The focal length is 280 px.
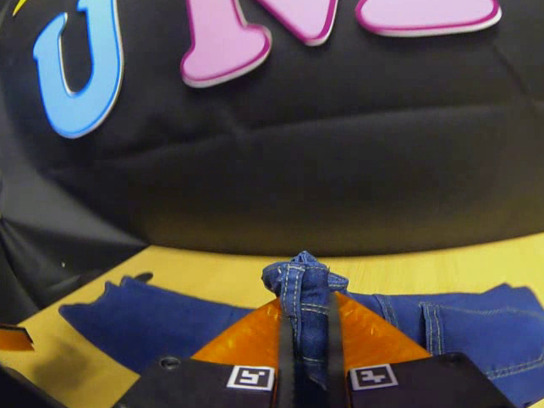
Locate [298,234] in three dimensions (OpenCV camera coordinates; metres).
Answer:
(0.039, 0.054, 0.409)

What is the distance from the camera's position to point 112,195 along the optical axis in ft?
1.639

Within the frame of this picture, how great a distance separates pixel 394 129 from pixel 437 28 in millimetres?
142

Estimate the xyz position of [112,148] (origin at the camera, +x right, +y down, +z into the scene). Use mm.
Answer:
(-289, -101, 416)

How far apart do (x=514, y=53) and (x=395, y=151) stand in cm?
20.5

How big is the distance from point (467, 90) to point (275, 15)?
23.2cm

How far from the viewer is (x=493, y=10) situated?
0.141 metres

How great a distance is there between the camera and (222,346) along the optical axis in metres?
0.090

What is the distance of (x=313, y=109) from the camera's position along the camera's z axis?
0.283m

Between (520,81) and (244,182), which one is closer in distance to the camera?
(520,81)

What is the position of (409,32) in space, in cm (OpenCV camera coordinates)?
(13.7, -19.6, 19.8)

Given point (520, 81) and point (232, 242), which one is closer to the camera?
point (520, 81)

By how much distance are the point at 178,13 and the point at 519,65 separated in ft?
1.393

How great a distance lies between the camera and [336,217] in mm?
365

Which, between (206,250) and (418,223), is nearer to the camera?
(418,223)

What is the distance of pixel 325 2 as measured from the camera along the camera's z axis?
0.676ft

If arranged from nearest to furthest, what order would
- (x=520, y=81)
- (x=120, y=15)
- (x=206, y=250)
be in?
1. (x=520, y=81)
2. (x=120, y=15)
3. (x=206, y=250)

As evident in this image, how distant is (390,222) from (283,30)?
0.302 meters

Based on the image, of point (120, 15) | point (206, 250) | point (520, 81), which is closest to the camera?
point (520, 81)

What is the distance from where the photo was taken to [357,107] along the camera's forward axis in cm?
26.5

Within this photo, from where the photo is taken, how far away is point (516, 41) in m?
0.150

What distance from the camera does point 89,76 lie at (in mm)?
339

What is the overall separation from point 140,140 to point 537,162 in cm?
56.7
